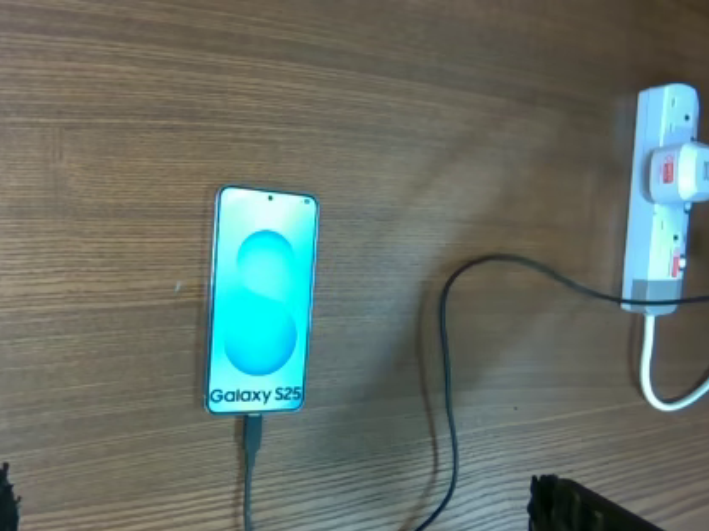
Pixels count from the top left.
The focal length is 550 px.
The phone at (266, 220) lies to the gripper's left.
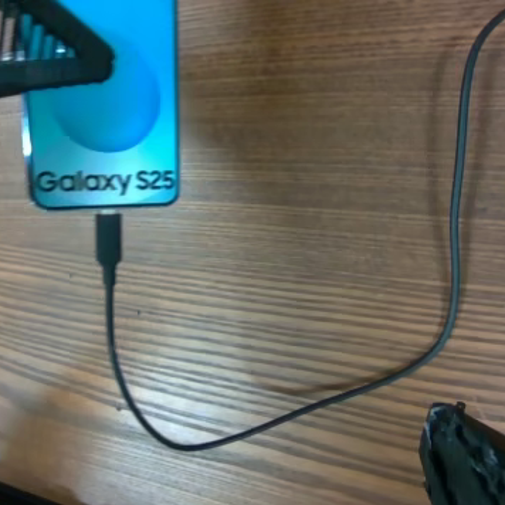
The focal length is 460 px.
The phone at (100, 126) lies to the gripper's left.
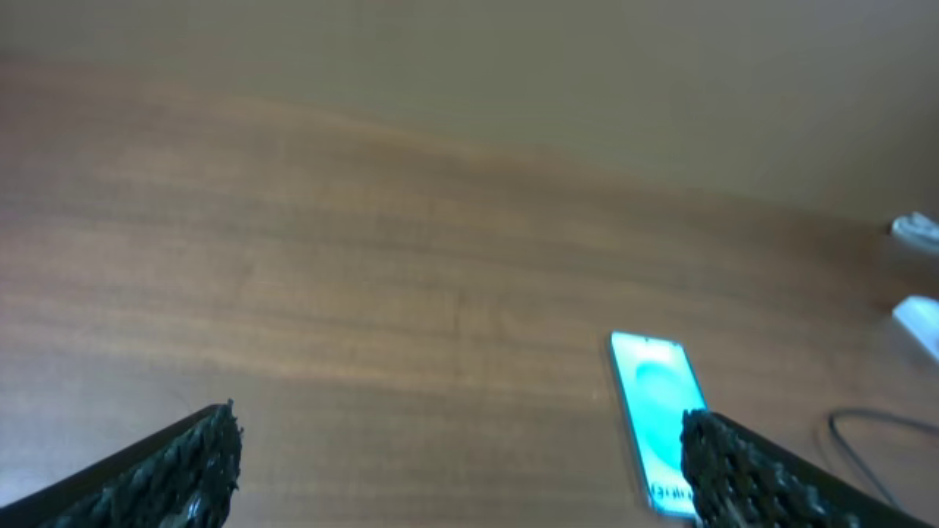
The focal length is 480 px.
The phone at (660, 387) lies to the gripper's right.
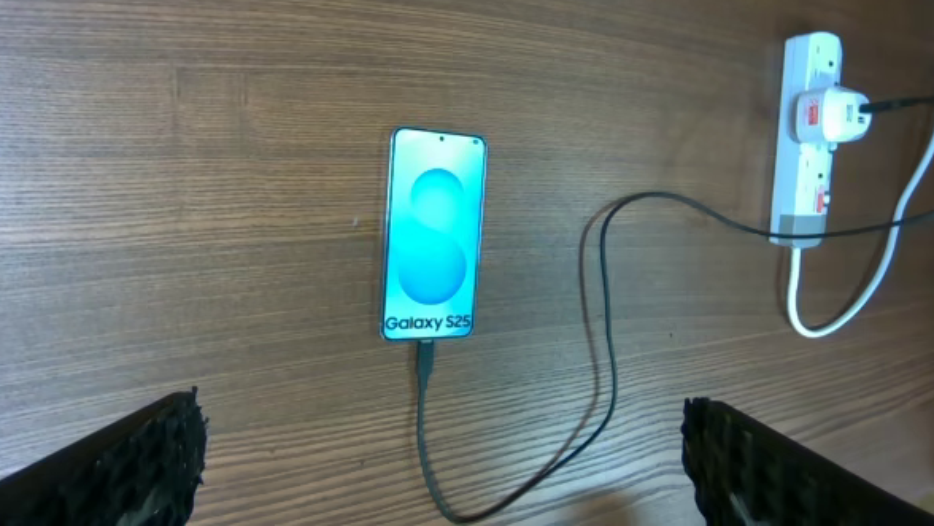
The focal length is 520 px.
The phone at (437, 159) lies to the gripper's left.
